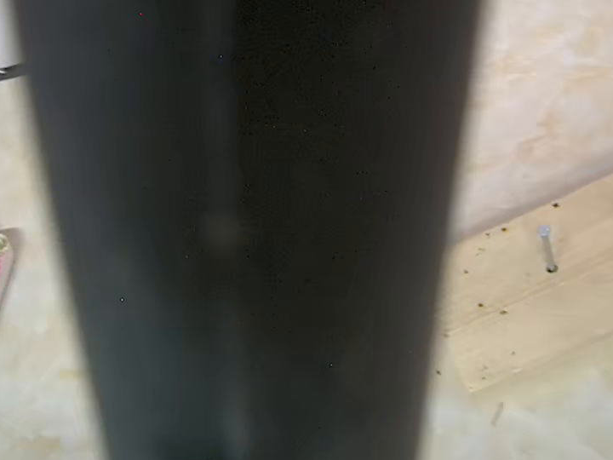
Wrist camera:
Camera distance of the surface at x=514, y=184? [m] The camera is 0.421 m from the surface at x=514, y=184.
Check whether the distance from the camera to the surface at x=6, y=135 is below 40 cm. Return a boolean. false
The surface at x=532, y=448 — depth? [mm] Estimated at 350 mm.
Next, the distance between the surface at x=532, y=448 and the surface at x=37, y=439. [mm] The distance is about 375 mm.
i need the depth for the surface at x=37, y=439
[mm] It's 477 mm away.
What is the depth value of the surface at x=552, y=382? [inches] About 14.2 in.
